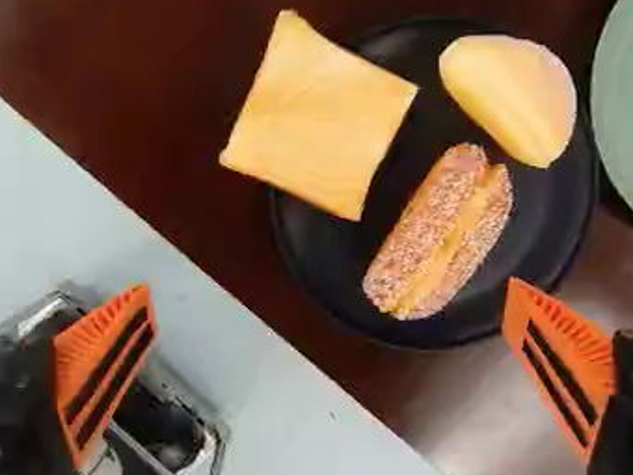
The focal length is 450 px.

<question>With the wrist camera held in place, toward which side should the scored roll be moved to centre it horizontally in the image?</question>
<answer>left</answer>
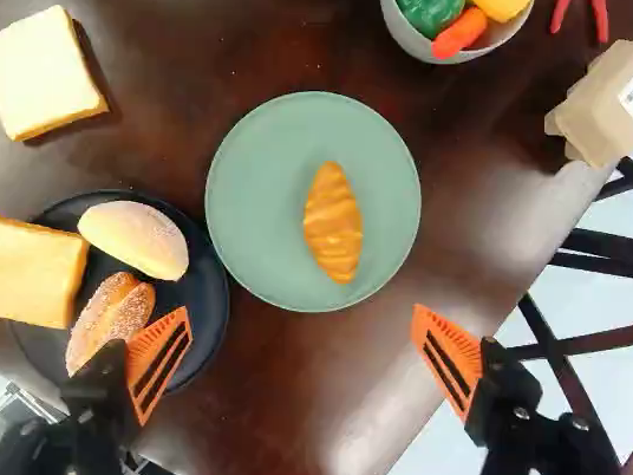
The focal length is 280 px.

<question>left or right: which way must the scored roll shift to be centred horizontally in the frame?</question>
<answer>right</answer>
